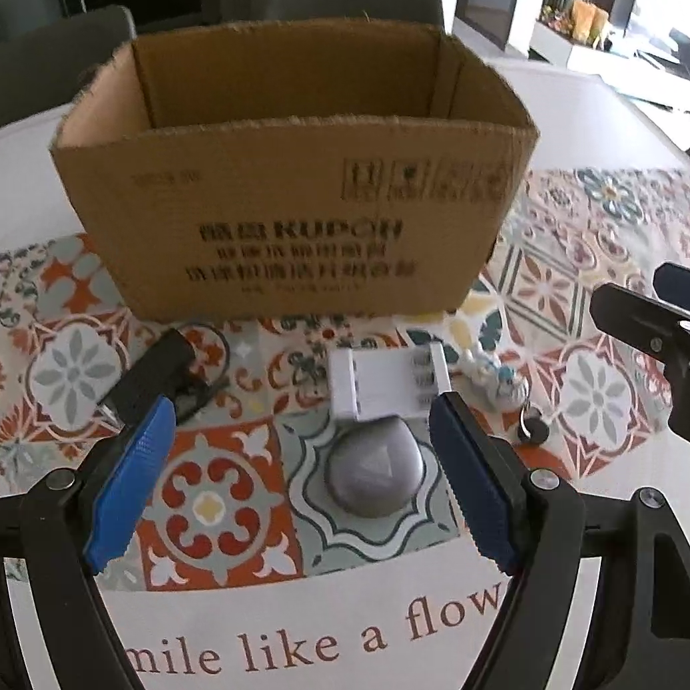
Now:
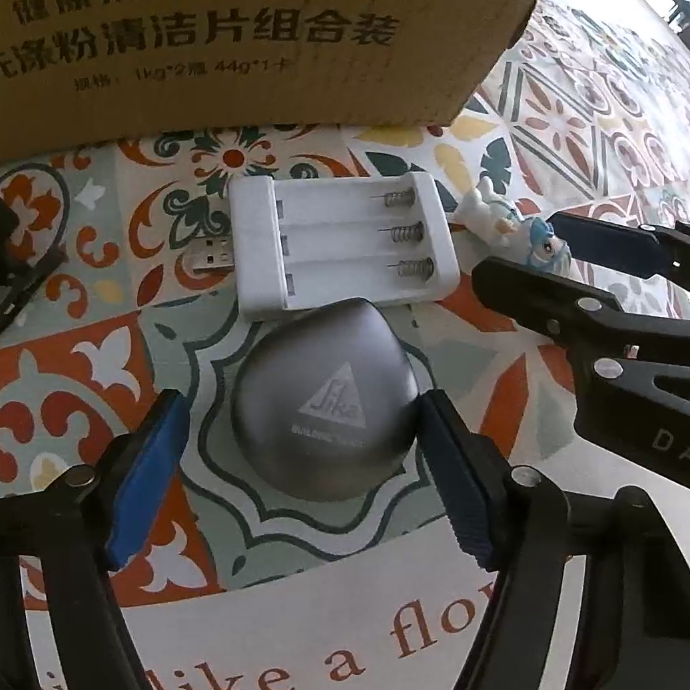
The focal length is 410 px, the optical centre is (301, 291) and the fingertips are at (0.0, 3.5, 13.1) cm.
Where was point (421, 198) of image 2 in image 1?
[433, 360]
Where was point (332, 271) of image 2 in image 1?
[382, 400]
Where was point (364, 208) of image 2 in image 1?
[401, 366]
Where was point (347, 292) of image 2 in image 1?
[389, 411]
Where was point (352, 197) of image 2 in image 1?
[395, 360]
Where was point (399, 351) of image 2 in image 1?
[415, 444]
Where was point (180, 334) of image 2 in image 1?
[297, 430]
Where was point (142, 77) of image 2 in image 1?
[281, 290]
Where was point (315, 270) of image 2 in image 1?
[373, 399]
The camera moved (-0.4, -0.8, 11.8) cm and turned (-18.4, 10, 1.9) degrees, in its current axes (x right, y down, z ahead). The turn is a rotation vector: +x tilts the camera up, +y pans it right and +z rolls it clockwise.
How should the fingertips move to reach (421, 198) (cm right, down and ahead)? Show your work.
Same point in image 1: (433, 360)
Lens distortion: small
Corrected for the turn = (433, 360) rotated by (18.4, -10, -1.9) degrees = (357, 224)
Shift in x = 357 - 421 = -64 px
Pixels from centre = 357 - 301 = 56 px
Depth = (focal length * move right - pixels from centre * move ahead) / shift = (410 * (-0.4) - 56 * 11.8) / (-64) = (-164 - 660.8) / (-64) = -824.8 / (-64) = 12.9 cm
Right of the camera ≈ 4.0 cm
Down from the camera ≈ -3.0 cm
Offset = (right, down, depth) - fingertips = (4.0, -3.0, 12.9) - (0.0, 3.5, 13.1) = (4.0, -6.5, -0.2) cm
Would closing now pinch that exact spot? no
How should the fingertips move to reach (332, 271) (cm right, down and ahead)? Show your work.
Same point in image 1: (382, 400)
Lens distortion: too large to triangulate
Estimated depth ≈ 13.7 cm
Right of the camera = (x - centre x) * depth / focal length = (332 - 301) * 13.7 / 410 = 1.0 cm
Down from the camera = (y - centre y) * depth / focal length = (271 - 291) * 13.7 / 410 = -0.7 cm
Offset = (right, down, depth) - fingertips = (1.0, -0.7, 13.7) - (0.0, 3.5, 13.1) = (1.0, -4.2, 0.6) cm
Would closing now pinch that exact spot? no
